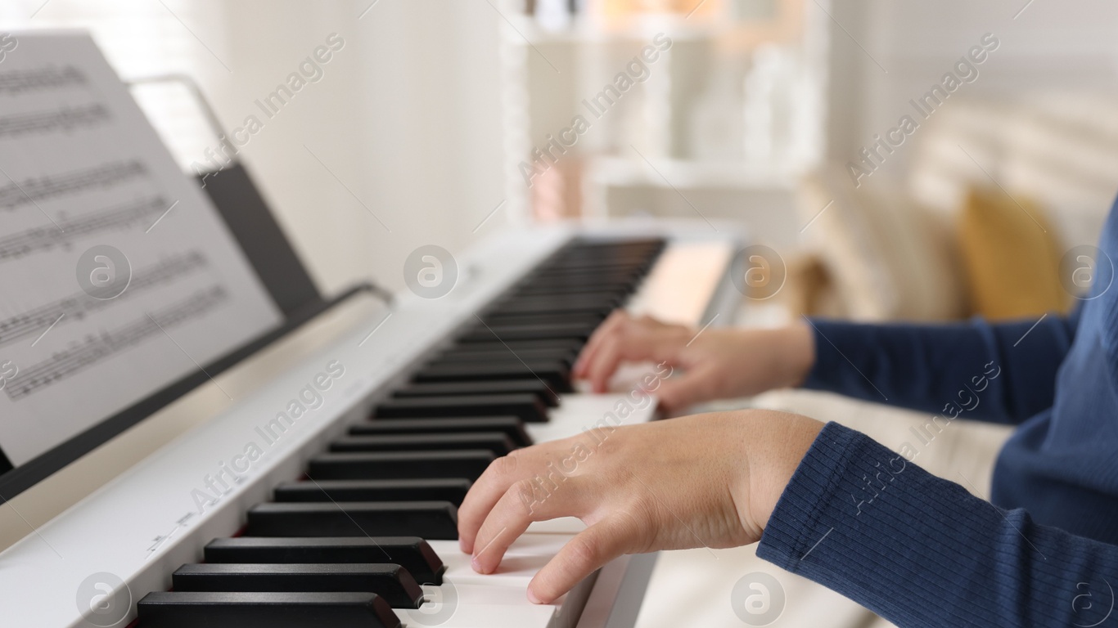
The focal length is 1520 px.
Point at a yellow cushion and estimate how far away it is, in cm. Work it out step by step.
Position in the image: (1009, 257)
Opposite edges: (980, 189), (1034, 316)
Apparent size = sqrt((1034 - 980)^2 + (316 - 189)^2) = 138 px
Actual size: about 14.6 cm
Distance = focal length * actual size / apparent size = 1520 * 14.6 / 138 = 160.8 cm
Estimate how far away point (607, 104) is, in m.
2.166
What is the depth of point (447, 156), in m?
2.200
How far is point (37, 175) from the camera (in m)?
0.687
